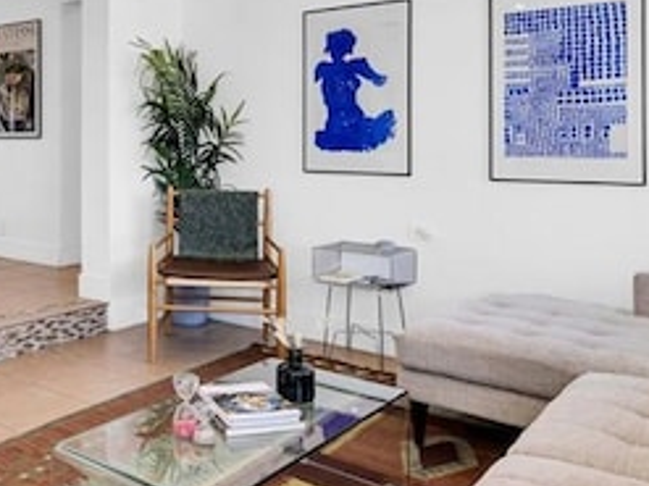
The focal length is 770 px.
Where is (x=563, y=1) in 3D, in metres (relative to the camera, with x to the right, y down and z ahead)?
(1.20, -1.28, 4.29)

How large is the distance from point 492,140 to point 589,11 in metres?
0.80

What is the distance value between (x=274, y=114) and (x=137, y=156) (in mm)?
936

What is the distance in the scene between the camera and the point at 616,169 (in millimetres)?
4325

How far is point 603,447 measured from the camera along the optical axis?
2282 millimetres

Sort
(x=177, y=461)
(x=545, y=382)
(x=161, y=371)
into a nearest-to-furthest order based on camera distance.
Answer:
(x=177, y=461) → (x=545, y=382) → (x=161, y=371)

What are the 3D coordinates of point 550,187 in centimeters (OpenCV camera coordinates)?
(113, -32, 447)

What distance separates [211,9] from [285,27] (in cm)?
58

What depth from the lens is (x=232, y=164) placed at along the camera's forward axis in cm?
517

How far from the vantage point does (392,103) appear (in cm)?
470

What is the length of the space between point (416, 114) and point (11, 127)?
356 cm

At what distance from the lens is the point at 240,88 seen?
5.06 m

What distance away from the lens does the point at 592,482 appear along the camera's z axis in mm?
2071

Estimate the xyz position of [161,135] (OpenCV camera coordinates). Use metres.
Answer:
(-1.06, -0.70, 4.90)

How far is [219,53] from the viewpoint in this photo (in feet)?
16.7

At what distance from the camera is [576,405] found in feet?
8.51

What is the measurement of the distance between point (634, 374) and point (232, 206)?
245cm

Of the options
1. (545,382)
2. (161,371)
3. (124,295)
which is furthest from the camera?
(124,295)

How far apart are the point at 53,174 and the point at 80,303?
184 centimetres

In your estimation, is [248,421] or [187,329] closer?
[248,421]

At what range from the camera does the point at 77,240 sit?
20.2ft

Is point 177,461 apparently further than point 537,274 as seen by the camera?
No

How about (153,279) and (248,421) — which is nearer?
(248,421)
